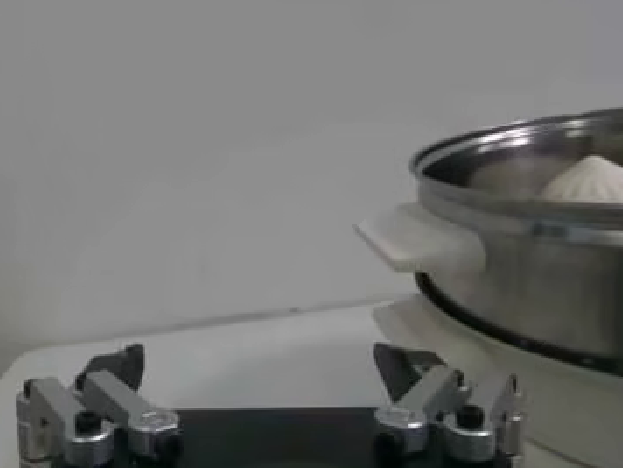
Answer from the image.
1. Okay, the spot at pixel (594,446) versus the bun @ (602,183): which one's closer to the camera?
spot at pixel (594,446)
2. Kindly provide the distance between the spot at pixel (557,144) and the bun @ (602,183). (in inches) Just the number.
3.1
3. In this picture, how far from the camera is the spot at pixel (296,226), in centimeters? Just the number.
69.5
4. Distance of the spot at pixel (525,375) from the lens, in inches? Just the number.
11.8
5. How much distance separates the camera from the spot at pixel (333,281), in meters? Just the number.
0.721
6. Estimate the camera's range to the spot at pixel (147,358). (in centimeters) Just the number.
62.2
